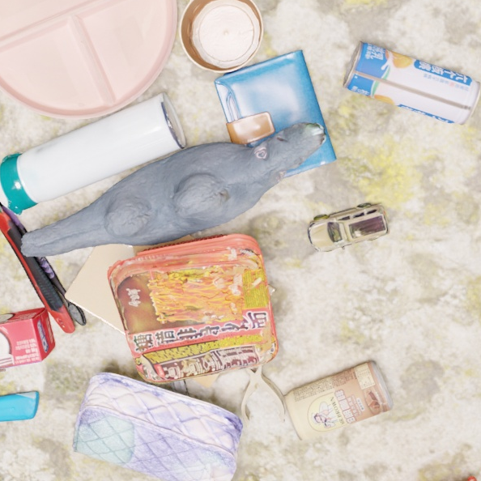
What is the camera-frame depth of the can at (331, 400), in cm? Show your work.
Opposite edges: (290, 417), (385, 382)
Actual size across the view ≈ 11.8 cm
Apparent size = √((385 - 290)² + (417 - 382)²) = 101 px
Focal length ≈ 740 px
Depth = focal length × actual size / apparent size = 740 × 11.8 / 101 = 86.5 cm
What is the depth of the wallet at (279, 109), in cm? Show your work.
Opposite edges: (255, 63), (292, 175)
Actual size across the view ≈ 13.1 cm
Apparent size = √((292 - 255)² + (175 - 63)²) = 118 px
Depth = focal length × actual size / apparent size = 740 × 13.1 / 118 = 82.2 cm
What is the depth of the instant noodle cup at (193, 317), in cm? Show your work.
Opposite edges: (120, 318), (270, 291)
Actual size across the view ≈ 16.8 cm
Apparent size = √((270 - 120)² + (318 - 291)²) = 152 px
Depth = focal length × actual size / apparent size = 740 × 16.8 / 152 = 81.8 cm
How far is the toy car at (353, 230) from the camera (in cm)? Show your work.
Opposite edges: (308, 237), (386, 217)
Actual size across the view ≈ 9.1 cm
Apparent size = √((386 - 308)² + (237 - 217)²) = 81 px
Depth = focal length × actual size / apparent size = 740 × 9.1 / 81 = 83.1 cm
